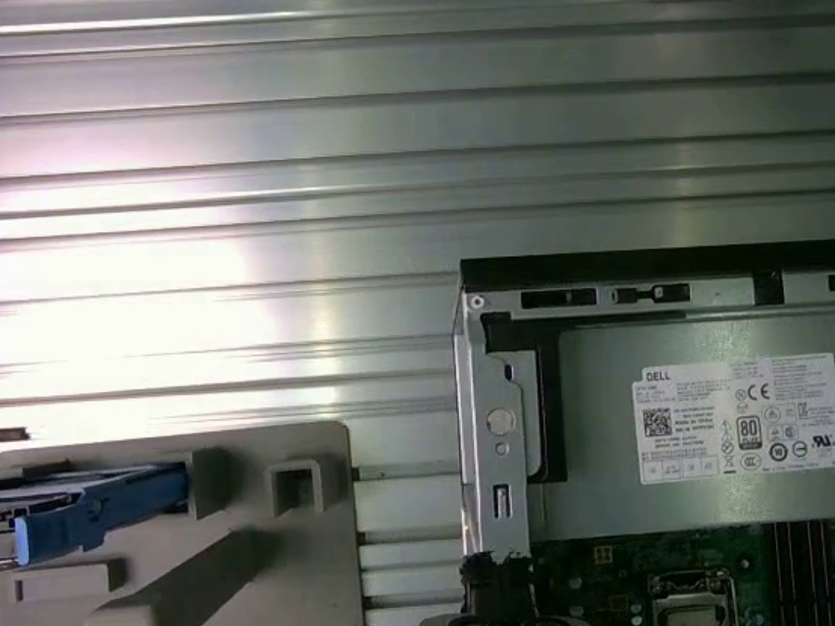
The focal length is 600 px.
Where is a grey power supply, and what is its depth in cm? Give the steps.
Pixel: (704, 429)
Edge pixels: (692, 314), (709, 526)
Apparent size = √((709 − 692)² + (526 − 314)²) = 213 px
True size ≈ 7.8 cm
Distance = focal length × true size ÷ apparent size = 600 × 7.8 ÷ 213 = 22.0 cm
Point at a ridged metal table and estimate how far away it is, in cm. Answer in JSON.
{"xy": [280, 141], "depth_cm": 38.1}
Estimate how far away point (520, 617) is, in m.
0.133
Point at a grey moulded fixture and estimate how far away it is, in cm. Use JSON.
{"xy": [248, 579], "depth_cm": 34.9}
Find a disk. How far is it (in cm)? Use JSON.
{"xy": [83, 501], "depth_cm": 23.3}
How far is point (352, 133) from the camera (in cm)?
38.2
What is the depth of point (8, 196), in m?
0.375
